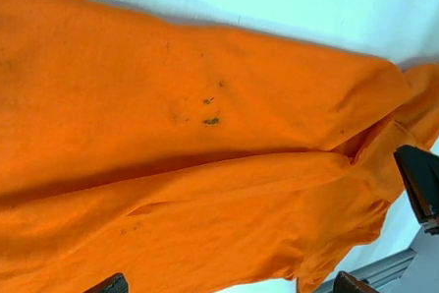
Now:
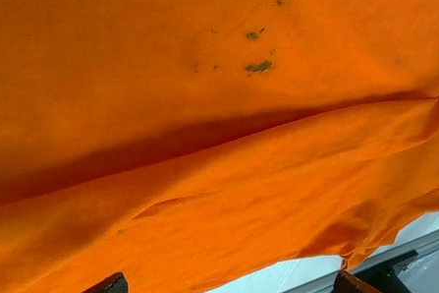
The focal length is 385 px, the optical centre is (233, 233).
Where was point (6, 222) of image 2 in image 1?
[54, 208]
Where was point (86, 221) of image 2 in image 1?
[103, 209]
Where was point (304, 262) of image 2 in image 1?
[264, 280]
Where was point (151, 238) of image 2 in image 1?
[141, 240]
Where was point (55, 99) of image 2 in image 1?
[88, 132]
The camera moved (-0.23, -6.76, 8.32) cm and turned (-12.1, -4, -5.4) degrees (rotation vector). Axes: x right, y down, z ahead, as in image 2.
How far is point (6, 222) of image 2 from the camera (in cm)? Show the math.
Same point in image 1: (54, 208)
Lens distortion: small
Corrected for the turn = (54, 208) rotated by (12.1, 4, 5.4) degrees = (86, 110)
Shift in y = 110 − 222 = -112 px
Pixels from centre = 110 − 233 = -123 px
Depth = (focal length × move down − pixels from centre × move ahead) / shift = (385 × (-6.76) − (-123) × 8.32) / (-112) = (-2602.6 − (-1023.36)) / (-112) = -1579.24 / (-112) = 14.1 cm
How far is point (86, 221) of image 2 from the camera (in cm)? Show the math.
Same point in image 1: (103, 209)
Lens distortion: small
Corrected for the turn = (103, 209) rotated by (12.1, 4, 5.4) degrees = (135, 115)
Shift in y = 115 − 221 = -106 px
Pixels from centre = 115 − 233 = -118 px
Depth = (focal length × move down − pixels from centre × move ahead) / shift = (385 × (-6.76) − (-118) × 8.32) / (-106) = (-2602.6 − (-981.76)) / (-106) = -1620.84 / (-106) = 15.3 cm
